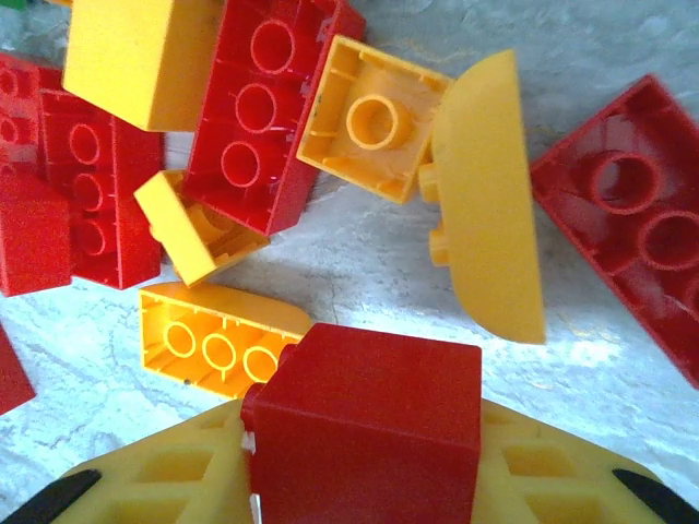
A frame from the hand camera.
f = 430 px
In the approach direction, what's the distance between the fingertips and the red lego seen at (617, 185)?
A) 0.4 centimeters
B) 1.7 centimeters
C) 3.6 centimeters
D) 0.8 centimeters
C) 3.6 centimeters
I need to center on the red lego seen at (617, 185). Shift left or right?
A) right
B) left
A) right
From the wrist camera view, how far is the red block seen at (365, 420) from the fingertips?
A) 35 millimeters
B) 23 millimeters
A) 35 millimeters
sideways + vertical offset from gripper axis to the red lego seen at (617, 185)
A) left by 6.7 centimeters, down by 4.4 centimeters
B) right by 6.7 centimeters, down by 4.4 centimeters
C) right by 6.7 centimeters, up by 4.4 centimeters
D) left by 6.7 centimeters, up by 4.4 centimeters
C) right by 6.7 centimeters, up by 4.4 centimeters
